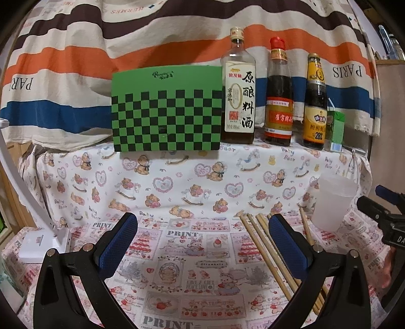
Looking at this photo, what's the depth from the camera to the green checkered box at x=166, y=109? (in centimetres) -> 21.4 centimetres
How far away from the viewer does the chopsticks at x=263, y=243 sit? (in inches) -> 8.9 inches
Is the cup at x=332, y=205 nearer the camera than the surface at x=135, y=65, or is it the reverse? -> the cup at x=332, y=205
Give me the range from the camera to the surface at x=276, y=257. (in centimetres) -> 19.0 centimetres
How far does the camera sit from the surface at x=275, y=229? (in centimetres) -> 9.1 centimetres
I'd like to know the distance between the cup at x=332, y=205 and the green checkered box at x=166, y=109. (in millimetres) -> 339 millimetres
